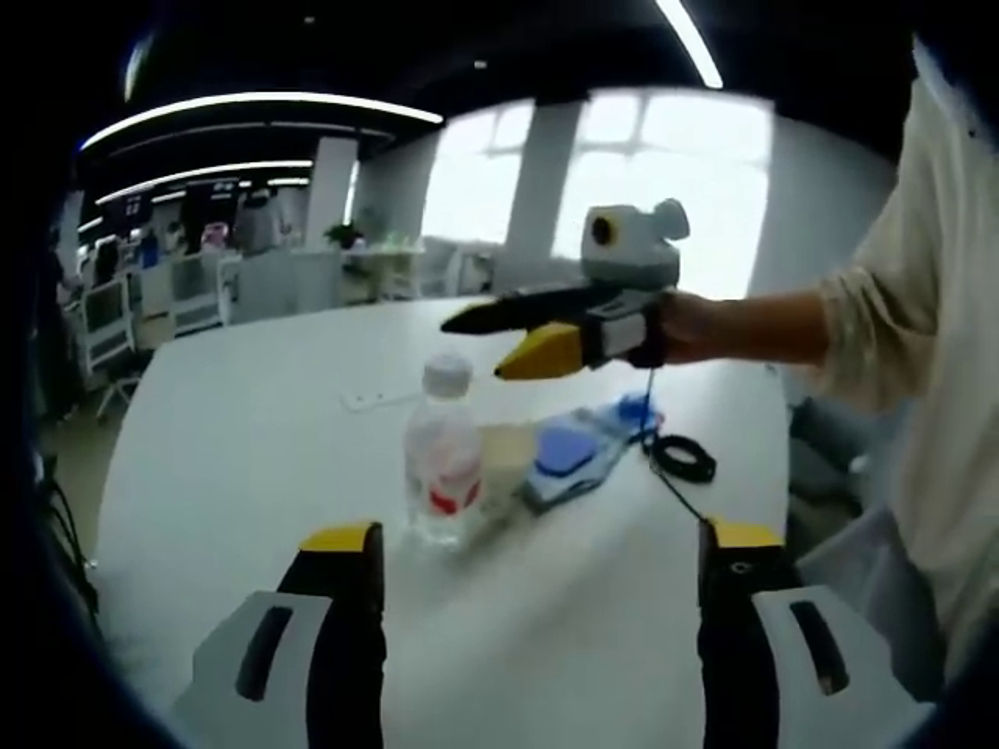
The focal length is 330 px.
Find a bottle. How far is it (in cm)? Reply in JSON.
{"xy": [442, 443], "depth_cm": 21.9}
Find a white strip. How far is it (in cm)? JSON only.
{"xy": [297, 163], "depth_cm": 359.7}
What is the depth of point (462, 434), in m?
0.226
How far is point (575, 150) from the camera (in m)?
2.467
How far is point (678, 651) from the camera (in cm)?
19.5
